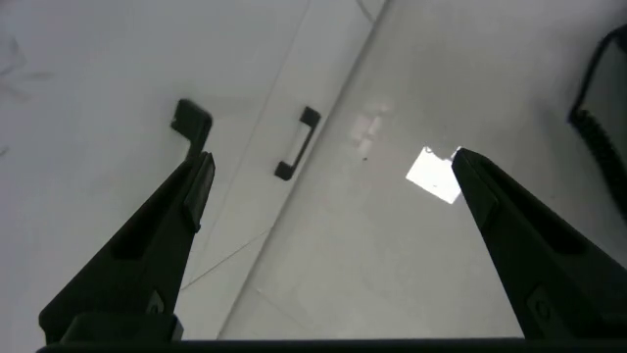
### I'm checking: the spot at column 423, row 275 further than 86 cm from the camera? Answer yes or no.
No

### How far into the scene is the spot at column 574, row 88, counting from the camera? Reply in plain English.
46.9 cm.

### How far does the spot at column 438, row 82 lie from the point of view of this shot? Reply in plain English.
I'd say 53.6 cm.

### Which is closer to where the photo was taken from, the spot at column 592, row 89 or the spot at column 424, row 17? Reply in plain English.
The spot at column 592, row 89 is closer to the camera.

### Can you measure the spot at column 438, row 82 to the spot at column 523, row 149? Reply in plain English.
It comes to 17.2 cm.

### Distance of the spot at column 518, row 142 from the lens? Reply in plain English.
50.7 cm or so.

